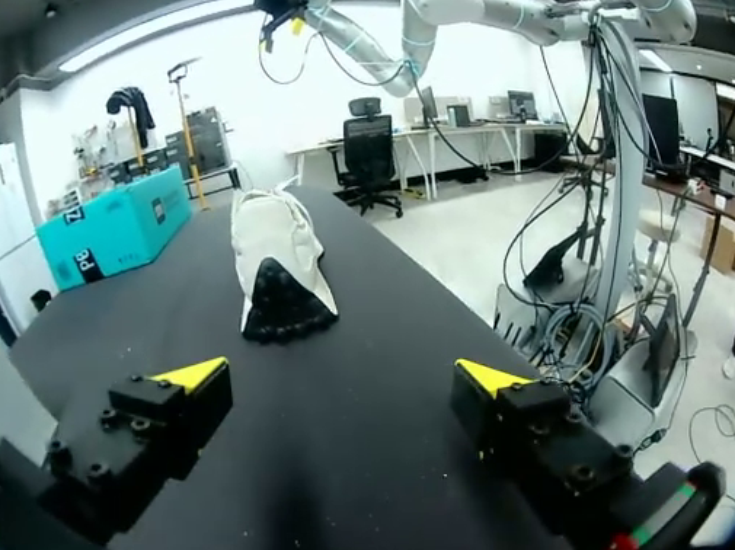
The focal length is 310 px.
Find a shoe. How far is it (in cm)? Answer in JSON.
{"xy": [290, 301], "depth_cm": 25.1}
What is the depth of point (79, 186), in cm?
272.6
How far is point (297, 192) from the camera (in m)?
0.834
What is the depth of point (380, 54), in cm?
77.1
